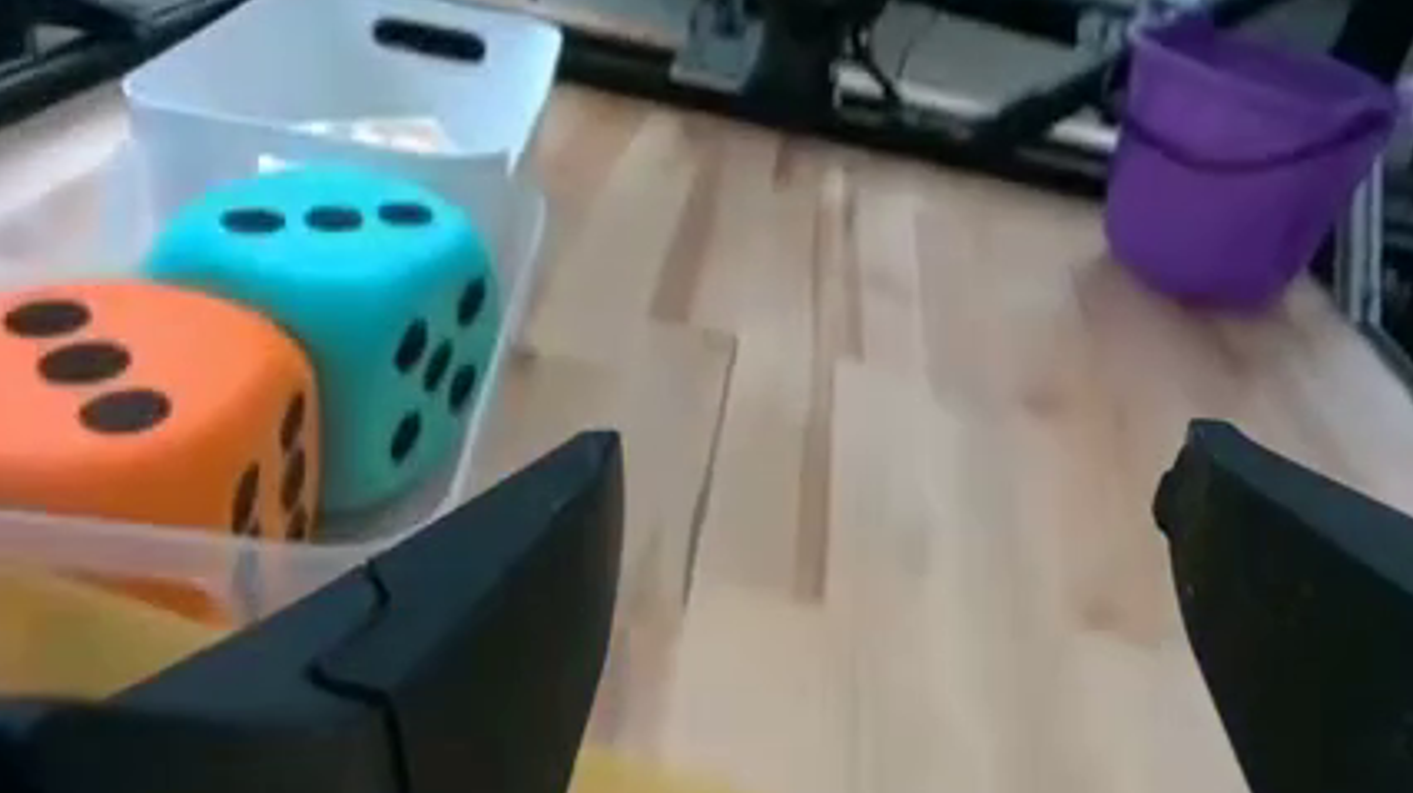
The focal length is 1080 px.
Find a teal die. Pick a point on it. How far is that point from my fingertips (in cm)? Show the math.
Where the fingertips would meet: at (898, 470), depth ~ 11.0 cm
Teal die: at (336, 250), depth ~ 30.6 cm
Forward = object depth - fingertip depth = 30.6 - 11.0 = 19.6 cm
Right of the fingertips ~ -14.2 cm
Down from the fingertips ~ -2.8 cm
Straight-line distance = sqrt(forward**2 + right**2 + down**2) = sqrt(19.6**2 + (-14.2)**2 + (-2.8)**2) = 24.4 cm
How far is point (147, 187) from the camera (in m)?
0.40
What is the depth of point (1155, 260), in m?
0.62
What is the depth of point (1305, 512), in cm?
8.3
